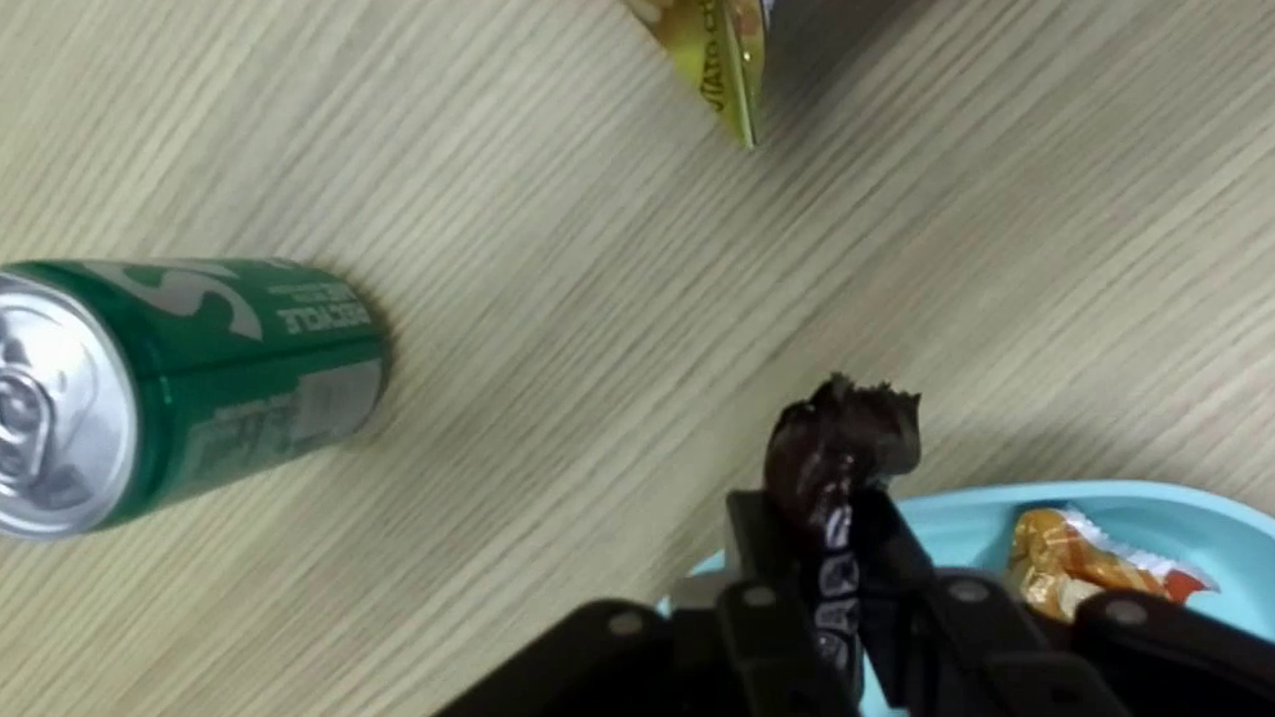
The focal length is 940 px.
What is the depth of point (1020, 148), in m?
0.23
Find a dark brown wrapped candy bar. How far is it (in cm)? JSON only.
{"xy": [838, 444], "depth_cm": 14.9}
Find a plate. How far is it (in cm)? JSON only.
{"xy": [1262, 529], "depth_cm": 21.0}
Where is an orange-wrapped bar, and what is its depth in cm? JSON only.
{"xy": [1059, 562], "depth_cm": 22.9}
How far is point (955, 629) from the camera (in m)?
0.12
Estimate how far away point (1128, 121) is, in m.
0.23
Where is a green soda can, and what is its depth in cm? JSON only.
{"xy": [258, 350], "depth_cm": 21.3}
